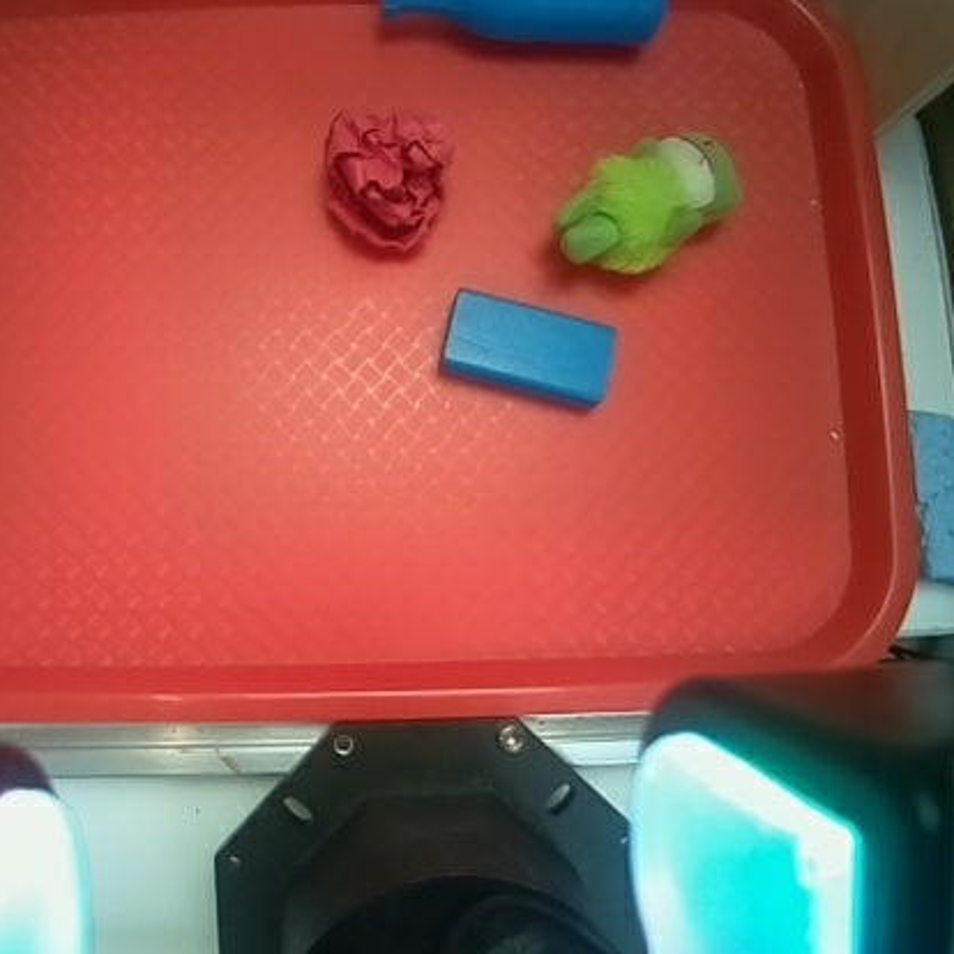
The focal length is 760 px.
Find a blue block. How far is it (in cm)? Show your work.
Pixel: (531, 346)
Endpoints: (448, 329), (611, 372)
Apparent span = √((611 - 448)² + (372 - 329)²) = 169 px
Actual span ≈ 6.3 cm
Distance = focal length · actual span / apparent span = 760 · 6.3 / 169 = 28.3 cm
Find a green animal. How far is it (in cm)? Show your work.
Pixel: (650, 201)
Endpoints: (610, 155), (678, 248)
Apparent span = √((678 - 610)² + (248 - 155)²) = 115 px
Actual span ≈ 4.3 cm
Distance = focal length · actual span / apparent span = 760 · 4.3 / 115 = 28.4 cm
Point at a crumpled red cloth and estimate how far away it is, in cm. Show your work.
Pixel: (385, 178)
Endpoints: (384, 254), (389, 114)
Apparent span = √((389 - 384)² + (254 - 114)²) = 140 px
Actual span ≈ 5.0 cm
Distance = focal length · actual span / apparent span = 760 · 5.0 / 140 = 27.1 cm
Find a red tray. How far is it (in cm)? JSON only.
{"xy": [130, 607], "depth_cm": 29.1}
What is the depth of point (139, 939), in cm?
28.5
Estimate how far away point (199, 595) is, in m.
0.291
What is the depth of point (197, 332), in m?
0.298
